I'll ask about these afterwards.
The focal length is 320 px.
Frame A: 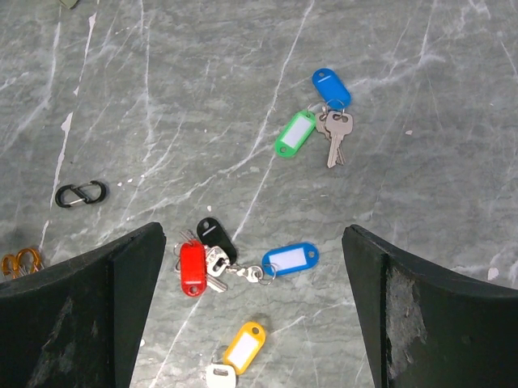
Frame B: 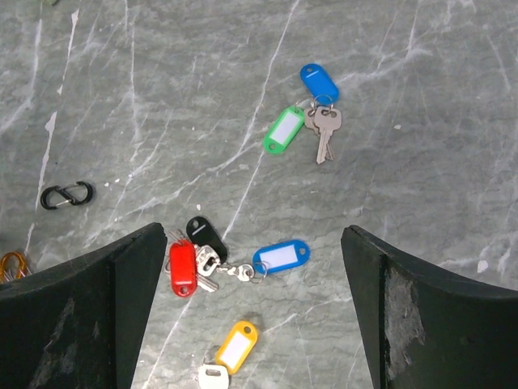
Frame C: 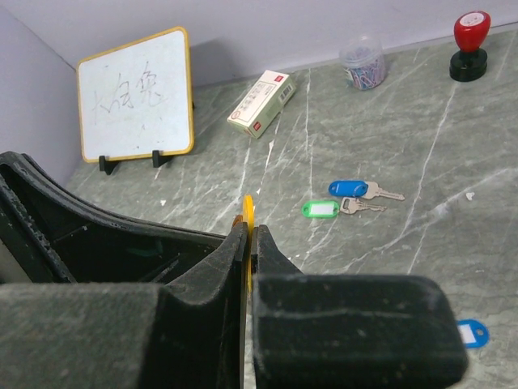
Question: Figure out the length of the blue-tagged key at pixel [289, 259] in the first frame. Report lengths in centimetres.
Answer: 4.9

